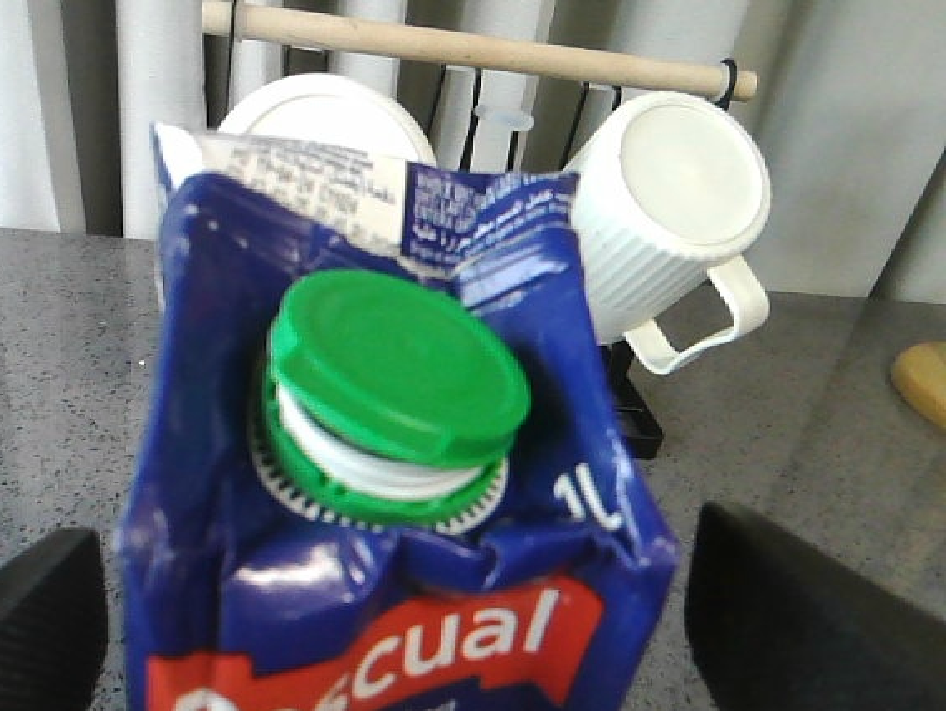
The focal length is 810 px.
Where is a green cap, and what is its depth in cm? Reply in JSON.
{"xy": [387, 361], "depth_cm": 8.5}
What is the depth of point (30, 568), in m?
0.086
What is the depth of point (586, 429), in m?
0.092
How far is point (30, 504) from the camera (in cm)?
32.4
